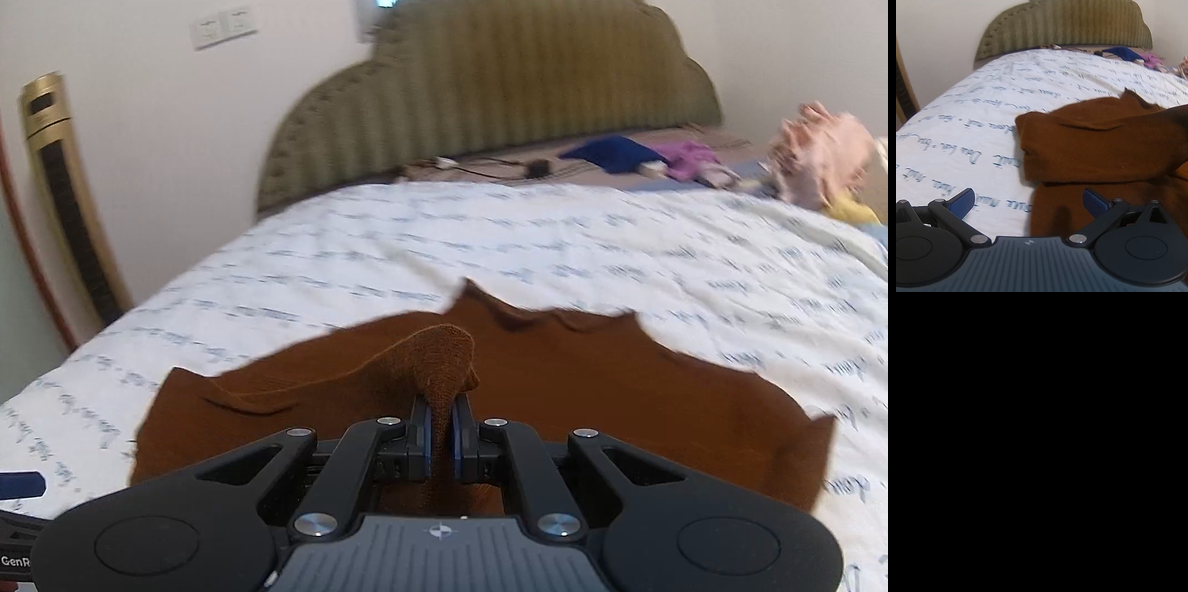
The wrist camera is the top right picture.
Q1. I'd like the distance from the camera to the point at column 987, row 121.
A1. 30.2 cm

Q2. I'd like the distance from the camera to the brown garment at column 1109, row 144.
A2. 22.8 cm

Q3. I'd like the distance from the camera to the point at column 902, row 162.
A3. 21.6 cm

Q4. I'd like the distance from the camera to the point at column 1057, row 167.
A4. 20.2 cm

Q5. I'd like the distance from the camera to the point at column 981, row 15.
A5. 72.2 cm

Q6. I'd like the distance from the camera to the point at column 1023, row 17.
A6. 82.1 cm

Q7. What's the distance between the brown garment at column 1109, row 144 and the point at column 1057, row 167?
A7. 8.7 cm

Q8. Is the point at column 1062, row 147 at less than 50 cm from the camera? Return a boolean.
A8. true

